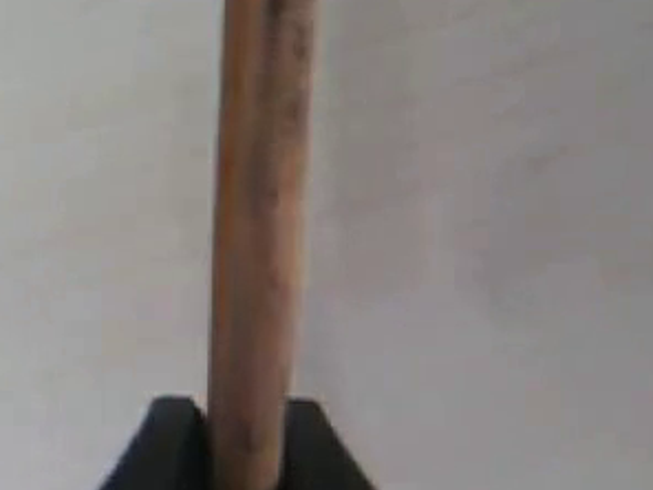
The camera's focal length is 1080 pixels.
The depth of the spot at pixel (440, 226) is 160 mm.
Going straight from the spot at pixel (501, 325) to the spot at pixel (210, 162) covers 49 mm.
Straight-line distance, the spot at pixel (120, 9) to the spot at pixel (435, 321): 64 mm.
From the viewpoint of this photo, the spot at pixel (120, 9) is 149 mm away.
